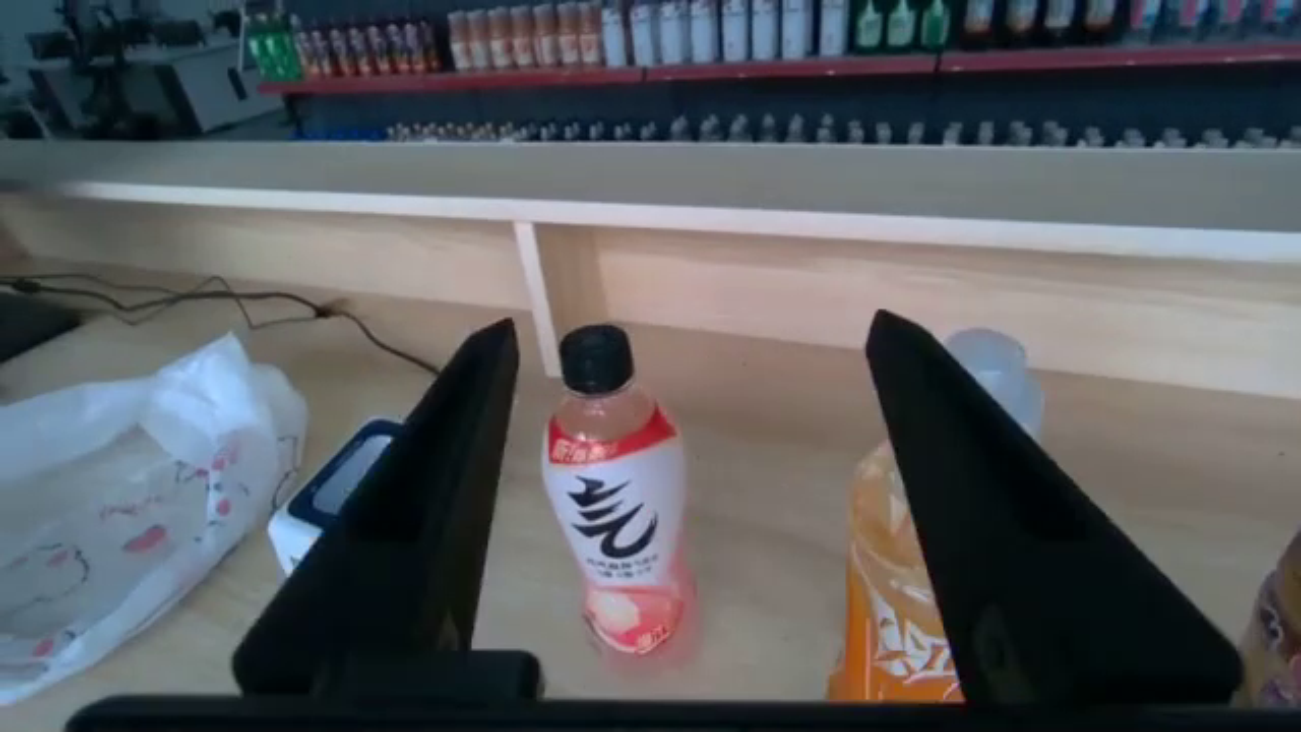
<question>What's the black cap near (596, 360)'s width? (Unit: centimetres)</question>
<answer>2.8 cm.</answer>
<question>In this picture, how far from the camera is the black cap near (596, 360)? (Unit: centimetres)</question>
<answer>26.0 cm.</answer>
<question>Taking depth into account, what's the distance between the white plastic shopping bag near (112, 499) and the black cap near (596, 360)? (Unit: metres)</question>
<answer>0.492 m.</answer>
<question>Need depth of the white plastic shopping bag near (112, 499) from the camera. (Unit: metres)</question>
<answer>0.524 m.</answer>
